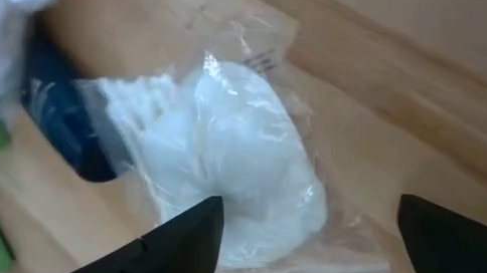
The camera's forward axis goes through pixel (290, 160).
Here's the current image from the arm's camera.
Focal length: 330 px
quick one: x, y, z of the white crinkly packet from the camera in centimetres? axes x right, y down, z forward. (-1.8, 0.4, 12.3)
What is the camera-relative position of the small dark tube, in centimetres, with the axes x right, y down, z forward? (-9.6, -1.7, 13.9)
